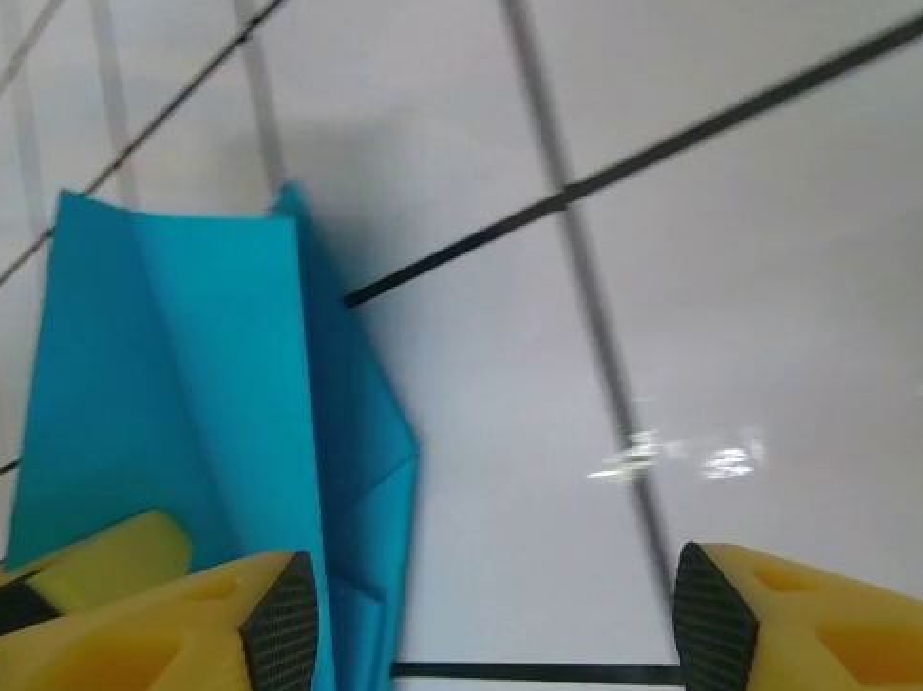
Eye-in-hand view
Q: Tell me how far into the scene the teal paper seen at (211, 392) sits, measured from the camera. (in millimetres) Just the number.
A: 192
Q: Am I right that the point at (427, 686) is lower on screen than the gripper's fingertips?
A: yes
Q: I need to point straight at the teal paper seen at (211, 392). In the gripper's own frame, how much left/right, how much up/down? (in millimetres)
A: 71 to the left, then 32 down
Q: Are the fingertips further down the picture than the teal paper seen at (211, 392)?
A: yes
